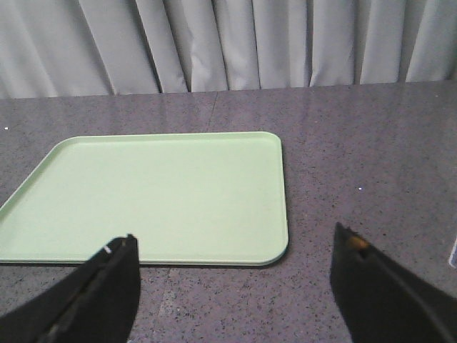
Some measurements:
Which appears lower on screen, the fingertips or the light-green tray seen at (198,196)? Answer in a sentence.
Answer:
In the picture, the fingertips appear lower than the light-green tray seen at (198,196).
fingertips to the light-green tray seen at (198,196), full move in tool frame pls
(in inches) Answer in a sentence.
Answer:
Shift 1.7 inches to the left, 5.3 inches down and 12.8 inches forward.
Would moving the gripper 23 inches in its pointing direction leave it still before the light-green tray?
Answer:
no
